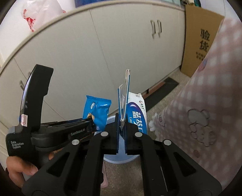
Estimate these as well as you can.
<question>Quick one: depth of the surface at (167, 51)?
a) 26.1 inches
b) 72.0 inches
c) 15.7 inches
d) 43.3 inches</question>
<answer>a) 26.1 inches</answer>
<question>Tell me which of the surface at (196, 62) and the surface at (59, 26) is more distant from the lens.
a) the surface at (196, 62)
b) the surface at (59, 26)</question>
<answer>a) the surface at (196, 62)</answer>
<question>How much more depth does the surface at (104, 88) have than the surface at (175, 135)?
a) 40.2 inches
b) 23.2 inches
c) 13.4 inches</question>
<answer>c) 13.4 inches</answer>
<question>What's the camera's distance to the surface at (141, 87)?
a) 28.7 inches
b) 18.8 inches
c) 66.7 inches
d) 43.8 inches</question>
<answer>a) 28.7 inches</answer>
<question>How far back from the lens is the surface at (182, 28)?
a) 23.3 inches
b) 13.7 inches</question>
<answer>a) 23.3 inches</answer>
